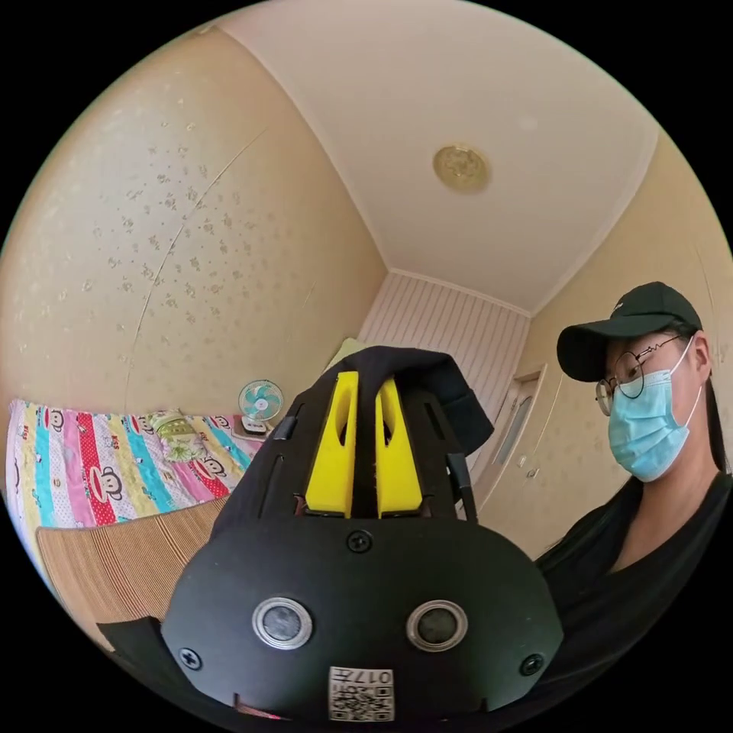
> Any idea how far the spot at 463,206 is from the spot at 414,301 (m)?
1.57
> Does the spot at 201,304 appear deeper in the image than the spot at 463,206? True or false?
False
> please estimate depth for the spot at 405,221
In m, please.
1.84
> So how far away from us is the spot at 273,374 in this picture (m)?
1.92
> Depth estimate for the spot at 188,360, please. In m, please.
1.12
